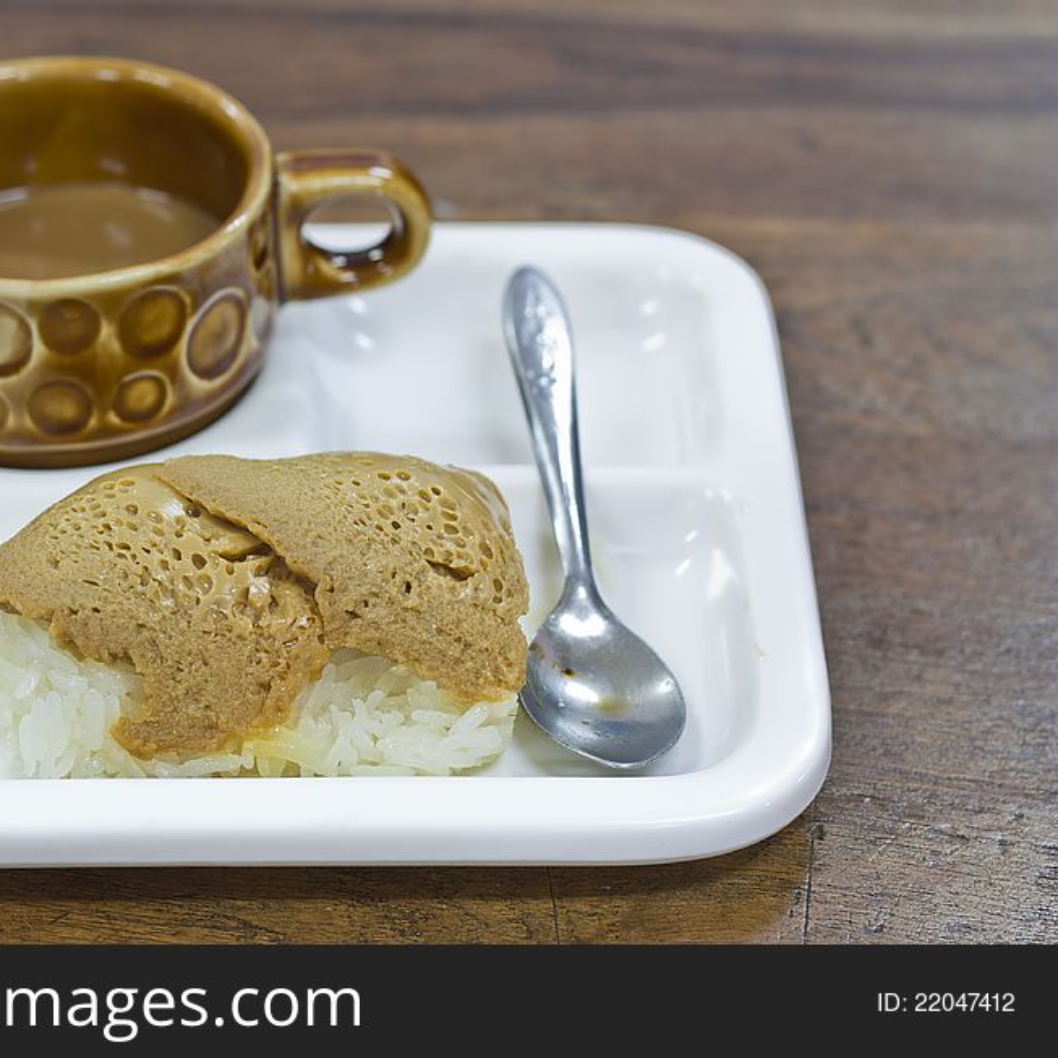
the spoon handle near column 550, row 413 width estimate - 11 millimetres
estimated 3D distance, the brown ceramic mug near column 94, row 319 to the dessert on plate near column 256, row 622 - 80 millimetres
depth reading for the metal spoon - 527 millimetres
